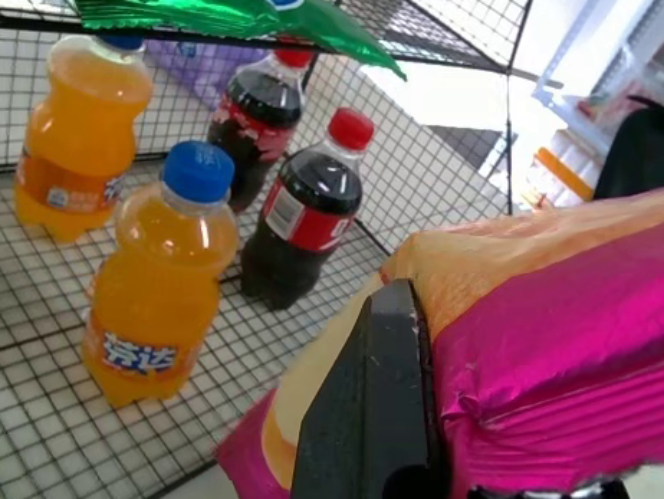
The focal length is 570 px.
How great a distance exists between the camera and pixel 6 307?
336 millimetres

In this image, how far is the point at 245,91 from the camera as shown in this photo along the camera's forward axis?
39.5 centimetres

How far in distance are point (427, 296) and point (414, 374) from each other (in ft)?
0.069

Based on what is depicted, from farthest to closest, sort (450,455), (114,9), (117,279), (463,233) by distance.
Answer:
(117,279) → (114,9) → (463,233) → (450,455)

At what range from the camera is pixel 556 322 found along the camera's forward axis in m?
0.062

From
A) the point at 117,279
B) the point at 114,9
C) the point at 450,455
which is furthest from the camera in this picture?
the point at 117,279

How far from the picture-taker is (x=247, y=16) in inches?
7.46

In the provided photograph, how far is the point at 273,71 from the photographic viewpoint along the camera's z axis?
39.2cm

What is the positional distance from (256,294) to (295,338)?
0.143ft

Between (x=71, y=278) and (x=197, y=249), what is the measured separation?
15.0 cm

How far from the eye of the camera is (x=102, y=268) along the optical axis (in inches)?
10.96

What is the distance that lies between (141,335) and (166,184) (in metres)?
0.077

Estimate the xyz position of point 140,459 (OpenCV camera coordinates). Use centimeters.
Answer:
(-10.3, 11.3, 31.1)

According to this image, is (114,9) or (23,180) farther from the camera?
(23,180)

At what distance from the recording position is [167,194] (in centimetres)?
25.0

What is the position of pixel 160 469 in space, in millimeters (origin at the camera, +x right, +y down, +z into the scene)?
(-92, 119, 311)

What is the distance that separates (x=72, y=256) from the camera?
1.240ft

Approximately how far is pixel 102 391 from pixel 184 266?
4.15 inches

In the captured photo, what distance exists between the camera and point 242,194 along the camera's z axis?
440 millimetres

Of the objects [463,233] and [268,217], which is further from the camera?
[268,217]

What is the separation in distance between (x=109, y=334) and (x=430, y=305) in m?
0.236

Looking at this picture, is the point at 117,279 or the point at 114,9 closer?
the point at 114,9

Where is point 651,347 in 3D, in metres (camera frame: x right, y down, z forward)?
(0.034, 0.010, 0.058)
